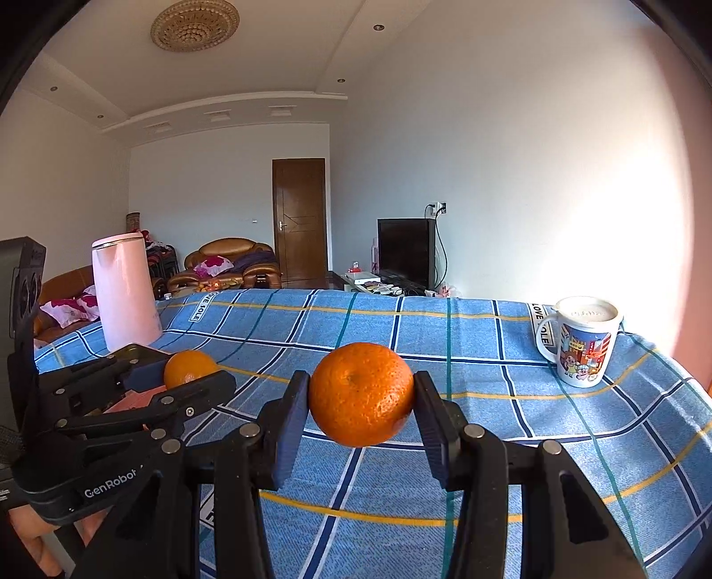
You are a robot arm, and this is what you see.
- Verify: the printed white mug seen at column 581, row 341 has smaller depth from the camera than the spot at column 418, row 350.
- Yes
- Which lies at the greater depth: the spot at column 313, row 343 or the spot at column 540, row 165?
- The spot at column 540, row 165
- Would the spot at column 402, row 169 be farther from the viewpoint than the spot at column 320, row 273?
- No
- Which of these two is further from the camera: the spot at column 328, row 241, the spot at column 558, row 247?
- The spot at column 328, row 241
- How far off is the printed white mug seen at column 581, row 341 from the spot at column 558, row 247?
- 93.4 cm
